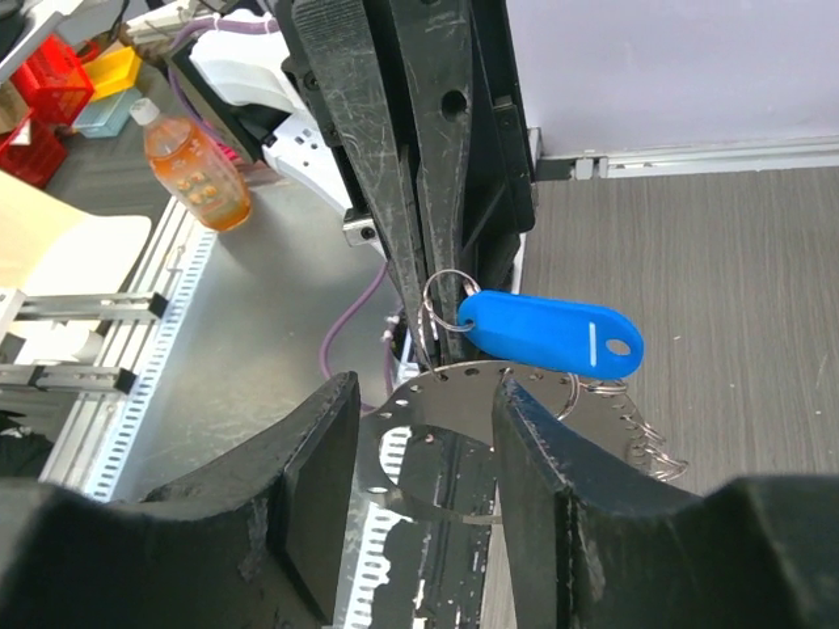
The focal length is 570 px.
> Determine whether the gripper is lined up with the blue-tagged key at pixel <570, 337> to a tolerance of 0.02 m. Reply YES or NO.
NO
